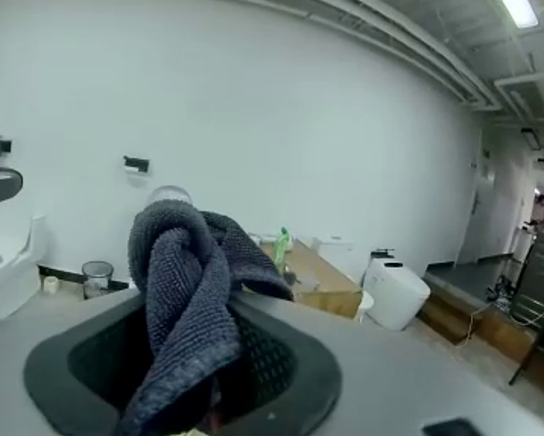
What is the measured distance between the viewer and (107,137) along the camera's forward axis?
1.20m

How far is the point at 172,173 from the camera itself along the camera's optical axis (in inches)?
57.53

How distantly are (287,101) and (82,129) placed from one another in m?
1.55

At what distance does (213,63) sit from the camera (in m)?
1.36

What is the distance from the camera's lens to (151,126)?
4.289 feet

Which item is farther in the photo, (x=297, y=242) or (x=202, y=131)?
(x=297, y=242)

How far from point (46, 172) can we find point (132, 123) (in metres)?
0.76

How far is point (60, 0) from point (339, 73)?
93.05 inches

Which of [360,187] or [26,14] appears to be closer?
[26,14]

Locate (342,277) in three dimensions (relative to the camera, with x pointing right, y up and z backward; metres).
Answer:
(0.427, -0.352, -1.446)

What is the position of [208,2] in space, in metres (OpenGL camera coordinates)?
(-0.338, 1.584, -1.210)

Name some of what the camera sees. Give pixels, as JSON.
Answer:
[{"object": "blue cloth", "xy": [189, 284]}]

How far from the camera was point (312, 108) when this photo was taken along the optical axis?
1.77 m

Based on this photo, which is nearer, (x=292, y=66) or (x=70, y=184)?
(x=70, y=184)

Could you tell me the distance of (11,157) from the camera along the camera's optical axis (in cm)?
90.0

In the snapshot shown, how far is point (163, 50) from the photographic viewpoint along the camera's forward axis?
1.19m

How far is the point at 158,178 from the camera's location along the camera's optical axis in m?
1.43

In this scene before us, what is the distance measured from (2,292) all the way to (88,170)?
100.0 centimetres
